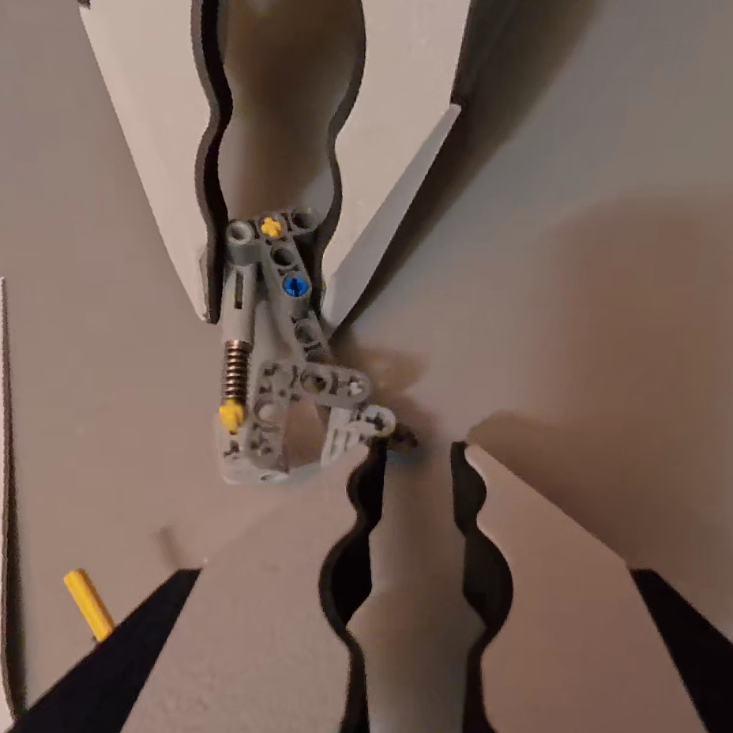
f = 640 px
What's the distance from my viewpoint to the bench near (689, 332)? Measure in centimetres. Approx. 16.4 centimetres
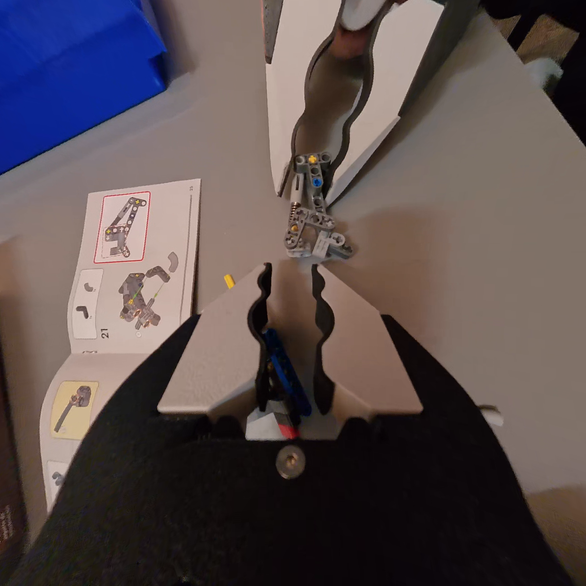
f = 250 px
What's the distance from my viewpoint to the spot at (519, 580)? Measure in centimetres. Approx. 3.7 centimetres
